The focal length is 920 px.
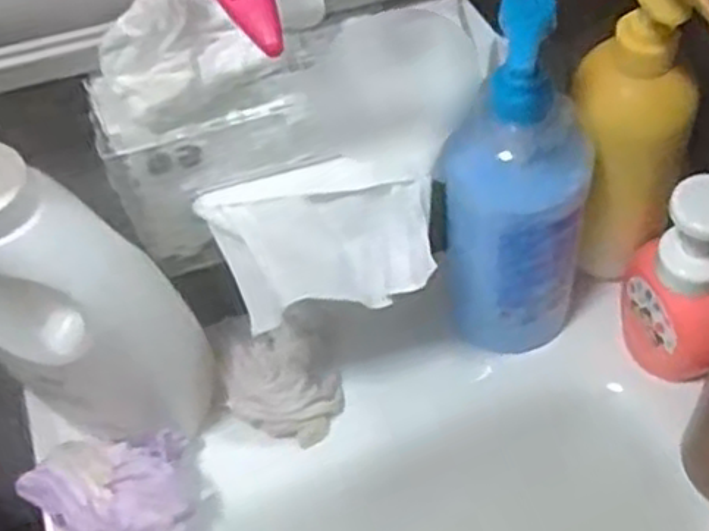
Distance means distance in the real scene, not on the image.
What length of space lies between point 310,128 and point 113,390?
190 millimetres

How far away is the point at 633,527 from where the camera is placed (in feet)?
1.85

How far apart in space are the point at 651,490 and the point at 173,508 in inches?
11.70

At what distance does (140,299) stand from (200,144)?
89 mm

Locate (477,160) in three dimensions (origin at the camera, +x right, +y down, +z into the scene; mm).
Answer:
(72, -61, 533)

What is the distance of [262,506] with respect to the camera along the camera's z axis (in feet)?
2.02

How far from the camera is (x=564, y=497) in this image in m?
0.59

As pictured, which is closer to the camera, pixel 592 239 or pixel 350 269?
pixel 350 269

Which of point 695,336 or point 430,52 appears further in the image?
point 695,336

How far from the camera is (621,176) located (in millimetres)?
562

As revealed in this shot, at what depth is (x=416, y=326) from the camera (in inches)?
24.83

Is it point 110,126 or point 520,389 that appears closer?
point 110,126

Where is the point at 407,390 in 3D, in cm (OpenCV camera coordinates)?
(3.7, 8.7, 63.3)

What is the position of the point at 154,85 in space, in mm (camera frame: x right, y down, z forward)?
(-98, -89, 488)

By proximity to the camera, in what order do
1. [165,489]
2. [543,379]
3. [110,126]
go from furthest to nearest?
[543,379] → [165,489] → [110,126]

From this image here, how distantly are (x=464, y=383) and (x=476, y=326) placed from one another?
0.04 m

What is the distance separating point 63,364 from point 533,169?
0.28 m

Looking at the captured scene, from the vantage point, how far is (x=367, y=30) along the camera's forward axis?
1.753 ft

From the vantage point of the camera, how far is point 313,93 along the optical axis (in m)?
0.52

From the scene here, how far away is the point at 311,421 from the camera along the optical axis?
61.2cm

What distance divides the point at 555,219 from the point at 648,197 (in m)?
0.08

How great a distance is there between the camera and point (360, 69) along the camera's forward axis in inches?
20.74

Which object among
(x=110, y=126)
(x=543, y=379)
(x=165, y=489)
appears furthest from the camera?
(x=543, y=379)
